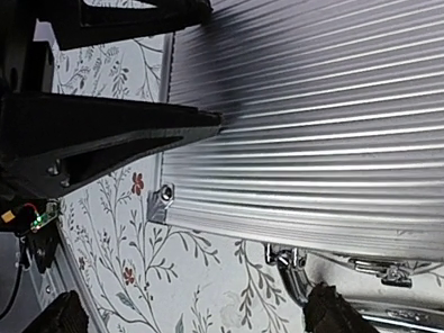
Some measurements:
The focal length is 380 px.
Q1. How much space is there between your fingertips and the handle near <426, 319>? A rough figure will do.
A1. It's 10 cm.

